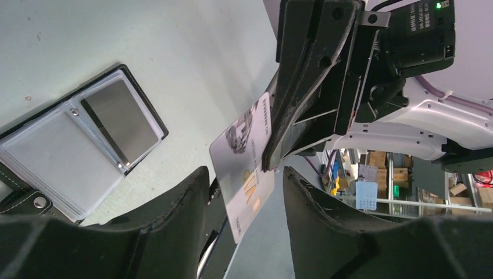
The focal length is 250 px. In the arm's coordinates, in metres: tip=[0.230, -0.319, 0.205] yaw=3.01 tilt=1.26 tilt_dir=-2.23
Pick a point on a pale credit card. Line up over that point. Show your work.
Pale credit card: pixel (241, 168)
Where the gripper would land: (245, 170)
Offset right in the image ≈ -0.010 m
Offset up in the image ≈ 0.001 m
Image right, in the arm's axes = (cos(yaw), sin(yaw)) = (cos(3.01), sin(3.01)) = (-0.991, 0.131)
Image up, in the arm's axes = (-sin(yaw), cos(yaw)) = (-0.131, -0.991)
Move = offset right · image right + offset up · image up = -0.010 · (-0.991, 0.131) + 0.001 · (-0.131, -0.991) = (0.010, -0.002) m
Goal = tip + move = (0.230, -0.319) + (0.010, -0.002) = (0.240, -0.321) m
Length of the move = √(0.010² + (-0.002)²) = 0.010 m
Already lined up (within 0.02 m)? 0.010 < 0.02, so yes
